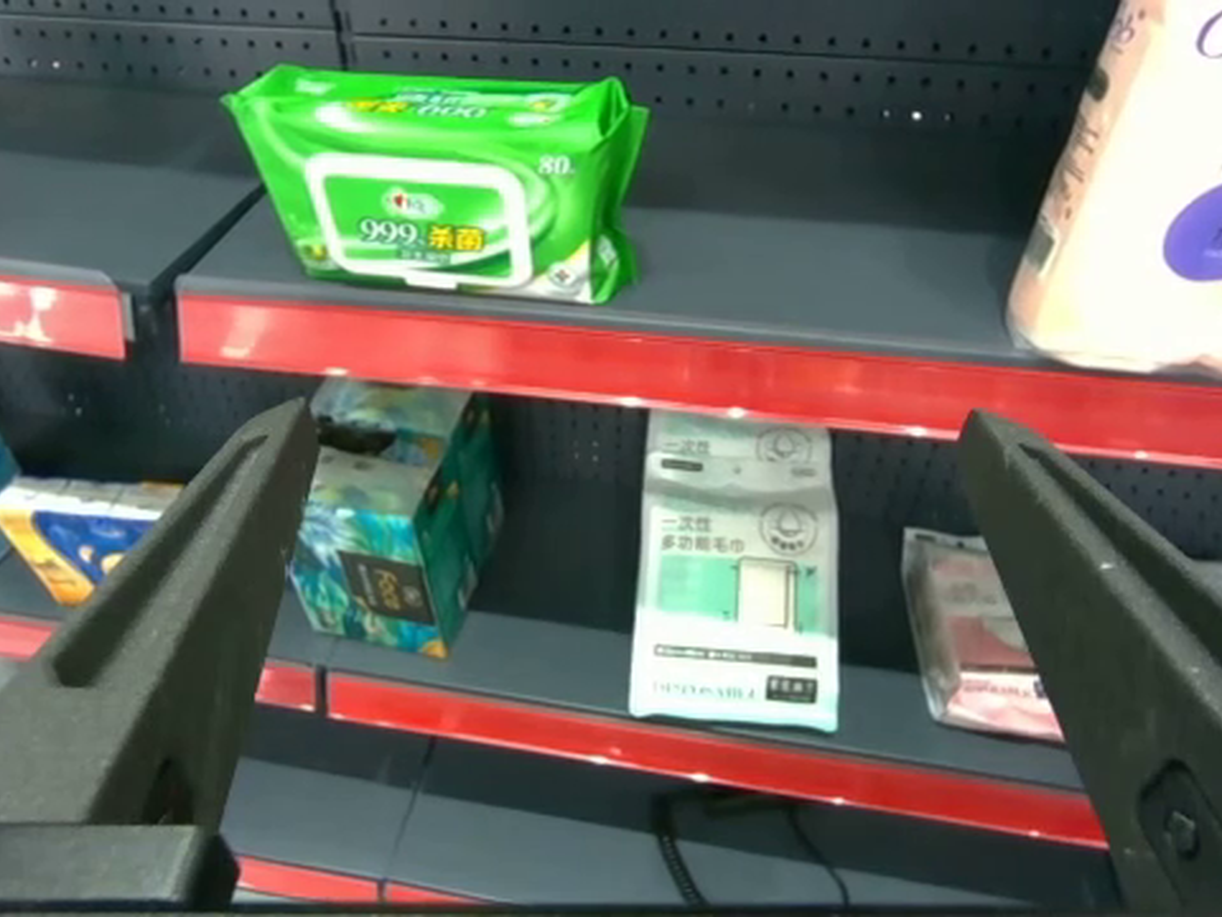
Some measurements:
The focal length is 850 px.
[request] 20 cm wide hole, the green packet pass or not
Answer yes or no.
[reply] Yes
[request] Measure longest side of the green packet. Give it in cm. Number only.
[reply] 18
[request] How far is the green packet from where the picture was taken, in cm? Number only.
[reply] 39
